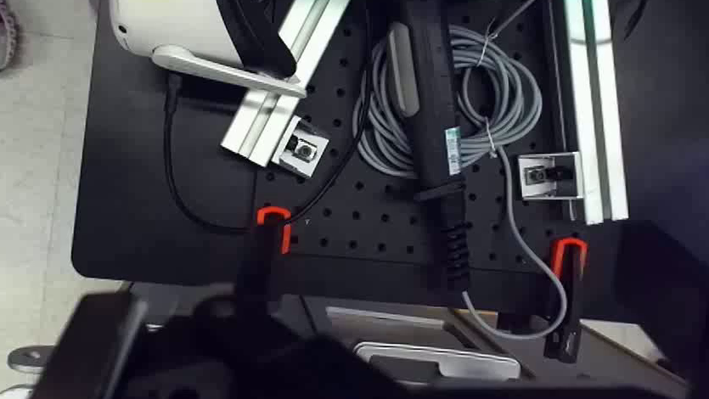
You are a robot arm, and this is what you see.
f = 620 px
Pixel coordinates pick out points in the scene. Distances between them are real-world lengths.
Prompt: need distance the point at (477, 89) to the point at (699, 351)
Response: ~45.6 centimeters.

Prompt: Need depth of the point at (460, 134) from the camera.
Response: ~56.8 centimeters.

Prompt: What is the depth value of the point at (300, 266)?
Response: ~55.3 centimeters.

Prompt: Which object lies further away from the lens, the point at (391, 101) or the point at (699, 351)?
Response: The point at (391, 101).

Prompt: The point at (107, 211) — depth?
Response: ~52.2 centimeters.

